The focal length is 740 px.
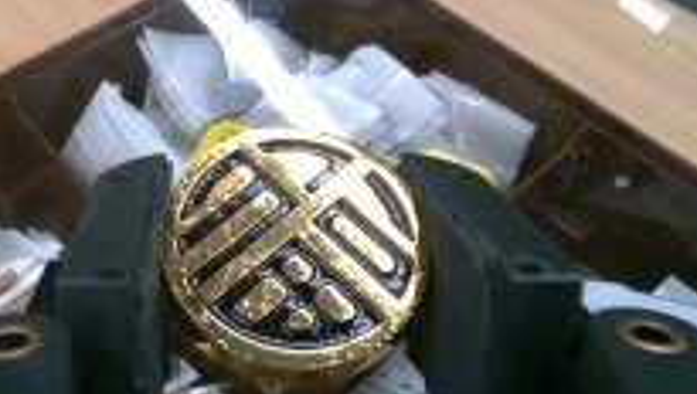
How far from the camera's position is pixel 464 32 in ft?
0.804

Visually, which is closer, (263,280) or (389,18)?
(263,280)

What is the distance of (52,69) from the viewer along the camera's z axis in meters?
0.219

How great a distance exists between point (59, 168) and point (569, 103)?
0.153 m

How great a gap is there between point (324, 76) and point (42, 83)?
94 mm

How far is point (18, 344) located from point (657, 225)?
0.667 ft

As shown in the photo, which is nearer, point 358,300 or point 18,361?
point 18,361

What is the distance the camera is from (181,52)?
24.5 cm

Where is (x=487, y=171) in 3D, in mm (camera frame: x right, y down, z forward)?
(43, -8, 244)

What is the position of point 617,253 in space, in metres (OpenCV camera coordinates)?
(0.080, 0.017, 0.243)

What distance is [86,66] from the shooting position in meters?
0.226

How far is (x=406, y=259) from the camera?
0.090 m

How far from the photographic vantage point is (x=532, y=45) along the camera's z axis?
33.7 centimetres

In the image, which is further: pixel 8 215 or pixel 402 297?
pixel 8 215

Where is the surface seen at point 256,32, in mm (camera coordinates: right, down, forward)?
(-33, -60, 263)

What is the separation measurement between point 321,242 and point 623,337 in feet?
0.111

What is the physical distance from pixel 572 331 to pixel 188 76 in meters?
0.186

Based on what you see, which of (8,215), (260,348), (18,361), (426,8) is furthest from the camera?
(426,8)

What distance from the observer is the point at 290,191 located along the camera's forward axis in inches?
3.66

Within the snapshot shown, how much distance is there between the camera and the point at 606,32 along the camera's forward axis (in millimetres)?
347

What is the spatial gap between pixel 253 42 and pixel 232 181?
176mm

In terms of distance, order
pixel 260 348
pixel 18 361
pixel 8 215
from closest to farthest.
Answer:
pixel 18 361 < pixel 260 348 < pixel 8 215

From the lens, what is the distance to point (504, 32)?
0.341 metres
